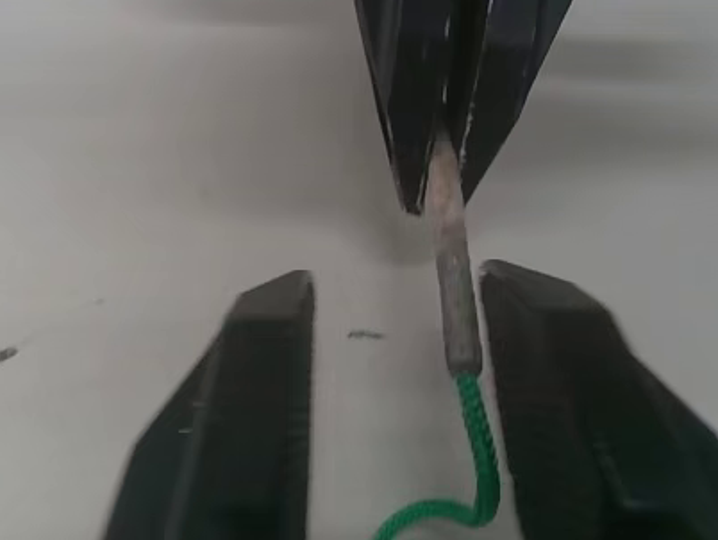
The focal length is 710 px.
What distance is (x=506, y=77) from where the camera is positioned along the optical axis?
101mm

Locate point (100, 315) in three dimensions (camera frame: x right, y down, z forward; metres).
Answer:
(-0.045, 0.008, 0.121)

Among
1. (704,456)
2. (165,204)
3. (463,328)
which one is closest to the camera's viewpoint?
(704,456)

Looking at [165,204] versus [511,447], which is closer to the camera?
[511,447]

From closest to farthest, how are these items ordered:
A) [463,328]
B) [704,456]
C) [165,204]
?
[704,456] → [463,328] → [165,204]

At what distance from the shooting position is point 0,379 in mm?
115

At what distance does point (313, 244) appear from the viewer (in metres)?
0.127

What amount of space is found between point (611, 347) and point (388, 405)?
0.144 feet

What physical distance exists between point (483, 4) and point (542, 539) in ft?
0.234

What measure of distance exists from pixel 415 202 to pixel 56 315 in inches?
2.55

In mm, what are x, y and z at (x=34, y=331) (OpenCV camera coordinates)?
(-56, 11, 119)

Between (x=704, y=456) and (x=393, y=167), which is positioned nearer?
(x=704, y=456)

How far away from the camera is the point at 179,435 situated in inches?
2.68

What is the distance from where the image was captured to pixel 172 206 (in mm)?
132

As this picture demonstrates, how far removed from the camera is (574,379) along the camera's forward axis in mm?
70

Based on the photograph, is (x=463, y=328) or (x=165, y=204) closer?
(x=463, y=328)

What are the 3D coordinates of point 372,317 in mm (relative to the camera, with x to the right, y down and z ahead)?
(2, 8, 119)

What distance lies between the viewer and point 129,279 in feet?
0.408

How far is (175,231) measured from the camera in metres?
0.129

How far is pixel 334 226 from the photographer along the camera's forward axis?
129mm

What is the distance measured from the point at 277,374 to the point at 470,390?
0.030 m
